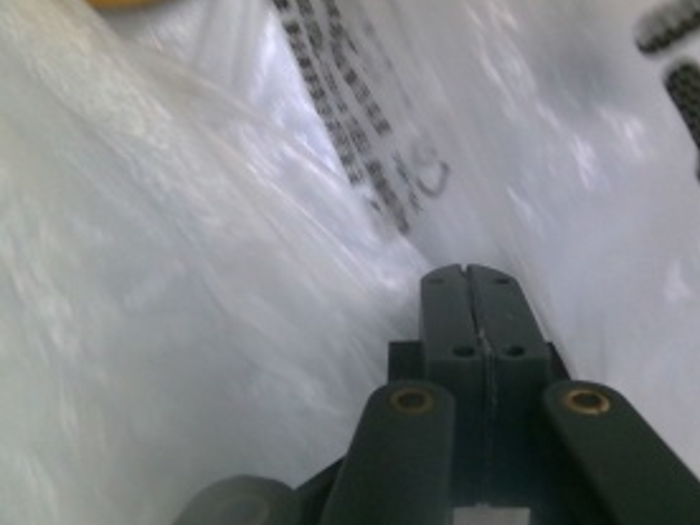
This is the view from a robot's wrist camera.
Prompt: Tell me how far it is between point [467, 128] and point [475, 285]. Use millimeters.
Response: 49

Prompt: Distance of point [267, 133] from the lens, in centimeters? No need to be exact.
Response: 13

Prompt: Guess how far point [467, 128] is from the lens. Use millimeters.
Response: 135

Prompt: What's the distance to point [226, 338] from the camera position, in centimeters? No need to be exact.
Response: 13

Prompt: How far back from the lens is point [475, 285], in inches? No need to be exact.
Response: 4

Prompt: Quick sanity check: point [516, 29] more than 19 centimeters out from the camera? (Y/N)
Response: N

